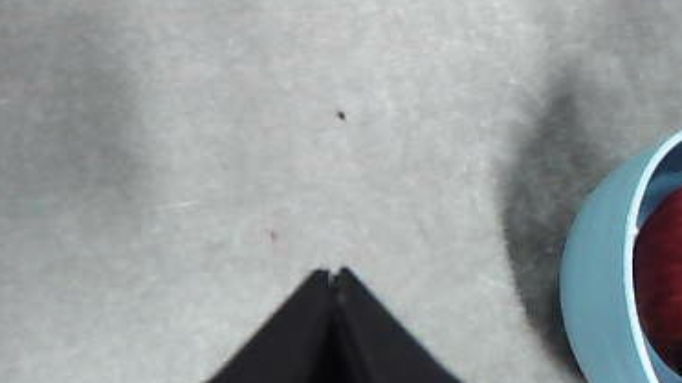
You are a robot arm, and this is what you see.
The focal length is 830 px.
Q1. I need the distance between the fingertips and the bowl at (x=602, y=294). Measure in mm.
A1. That's about 159mm.

